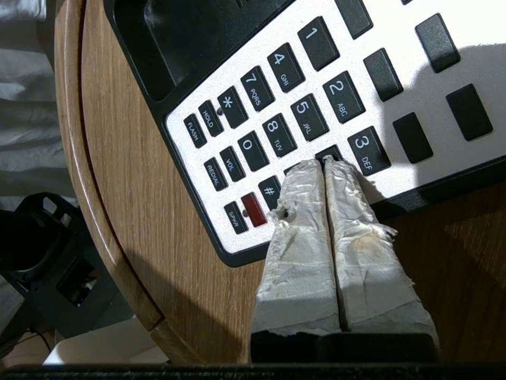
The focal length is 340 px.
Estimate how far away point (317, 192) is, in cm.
11.0
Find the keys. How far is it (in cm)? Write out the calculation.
Position in the image: (301, 113)
Edges: (300, 99), (318, 136)
Span in pixels = √((318 - 300)² + (136 - 99)²) = 41 px
Real span ≈ 1.6 cm
Depth = focal length · real span / span in pixels = 340 · 1.6 / 41 = 13.3 cm
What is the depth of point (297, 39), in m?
0.13
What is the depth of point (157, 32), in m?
0.17
